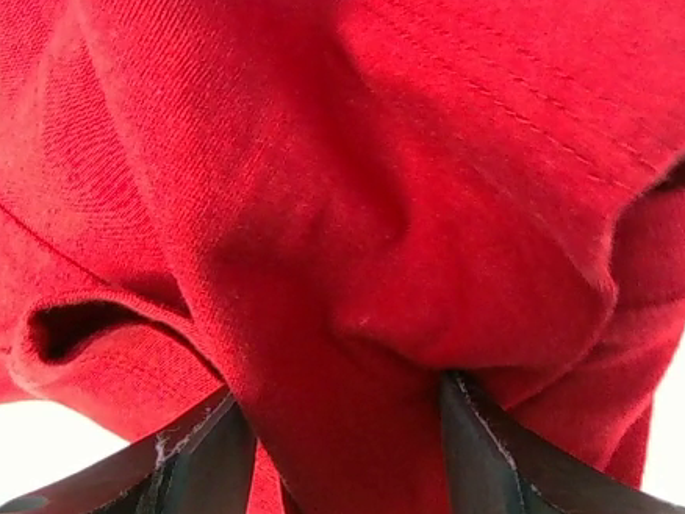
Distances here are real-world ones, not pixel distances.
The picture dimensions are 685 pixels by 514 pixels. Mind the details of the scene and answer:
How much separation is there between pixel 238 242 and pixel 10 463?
187mm

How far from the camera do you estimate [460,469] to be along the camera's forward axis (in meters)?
0.112

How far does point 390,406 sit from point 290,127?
0.061 m

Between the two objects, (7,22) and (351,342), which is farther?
(7,22)

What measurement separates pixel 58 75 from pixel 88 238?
3.6 cm

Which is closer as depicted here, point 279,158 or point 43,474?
point 279,158

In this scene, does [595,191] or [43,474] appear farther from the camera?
[43,474]

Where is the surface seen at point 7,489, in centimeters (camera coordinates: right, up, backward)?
(-13.7, -9.5, -24.9)

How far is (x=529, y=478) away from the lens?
0.268 feet

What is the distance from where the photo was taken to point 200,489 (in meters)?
0.096

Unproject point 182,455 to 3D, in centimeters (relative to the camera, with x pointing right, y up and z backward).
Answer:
(-2.5, -3.1, -9.4)

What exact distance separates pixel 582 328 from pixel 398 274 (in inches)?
1.37

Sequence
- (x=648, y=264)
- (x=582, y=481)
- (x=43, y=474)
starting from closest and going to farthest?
(x=582, y=481) < (x=648, y=264) < (x=43, y=474)

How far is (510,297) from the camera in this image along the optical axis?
0.110 m

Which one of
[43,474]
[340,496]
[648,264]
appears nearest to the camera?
[648,264]

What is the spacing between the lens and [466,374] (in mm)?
126

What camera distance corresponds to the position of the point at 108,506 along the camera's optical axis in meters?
0.073

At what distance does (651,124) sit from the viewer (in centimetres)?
9.1

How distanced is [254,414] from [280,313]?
22 mm

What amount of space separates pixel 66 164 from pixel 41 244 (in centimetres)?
2.7

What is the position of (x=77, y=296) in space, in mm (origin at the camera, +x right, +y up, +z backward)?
(-64, -10, -151)

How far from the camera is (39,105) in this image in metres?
0.144

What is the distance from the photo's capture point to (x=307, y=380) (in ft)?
0.410
